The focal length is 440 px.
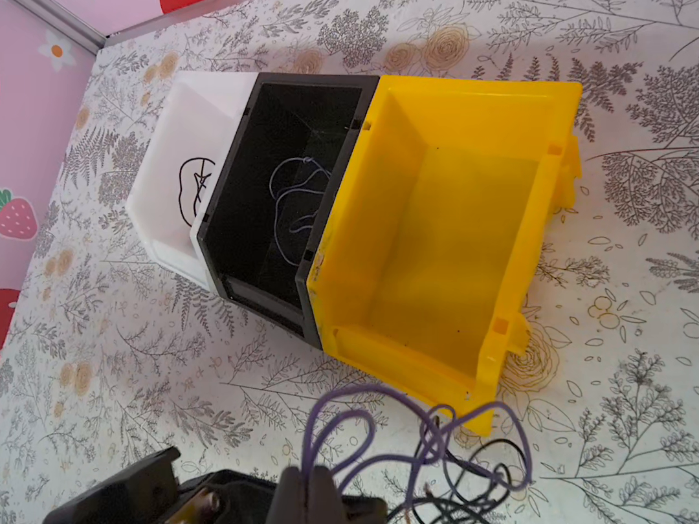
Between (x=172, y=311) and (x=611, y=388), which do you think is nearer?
(x=611, y=388)

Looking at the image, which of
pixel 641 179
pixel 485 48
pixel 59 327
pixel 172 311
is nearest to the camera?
pixel 641 179

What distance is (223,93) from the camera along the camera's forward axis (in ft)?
1.331

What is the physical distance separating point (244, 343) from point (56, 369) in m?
0.331

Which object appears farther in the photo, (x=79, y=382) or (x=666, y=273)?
(x=79, y=382)

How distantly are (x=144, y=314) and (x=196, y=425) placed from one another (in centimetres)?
14.8

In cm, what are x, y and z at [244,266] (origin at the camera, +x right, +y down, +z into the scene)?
(-9.6, 0.3, 38.5)

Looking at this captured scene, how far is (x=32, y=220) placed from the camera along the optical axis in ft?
2.318

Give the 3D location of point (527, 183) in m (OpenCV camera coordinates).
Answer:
(0.119, -0.050, 0.308)

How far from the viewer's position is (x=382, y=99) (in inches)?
11.29

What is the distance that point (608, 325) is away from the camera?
0.886 feet

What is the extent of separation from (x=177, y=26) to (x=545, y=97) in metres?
0.556

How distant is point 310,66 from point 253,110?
0.404 feet

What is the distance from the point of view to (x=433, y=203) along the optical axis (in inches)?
13.22

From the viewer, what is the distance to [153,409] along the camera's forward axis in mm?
439

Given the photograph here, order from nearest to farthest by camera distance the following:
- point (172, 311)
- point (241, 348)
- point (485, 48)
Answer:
point (485, 48), point (241, 348), point (172, 311)

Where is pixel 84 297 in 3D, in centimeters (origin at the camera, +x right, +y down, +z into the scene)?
(-35.7, 4.4, 55.2)

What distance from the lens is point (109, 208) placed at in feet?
1.885

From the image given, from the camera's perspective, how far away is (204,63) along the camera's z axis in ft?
1.771

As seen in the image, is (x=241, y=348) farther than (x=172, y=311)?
No

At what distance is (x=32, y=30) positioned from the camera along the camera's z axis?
0.671 metres

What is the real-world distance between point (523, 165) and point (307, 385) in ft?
0.735

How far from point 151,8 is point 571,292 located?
0.701 meters
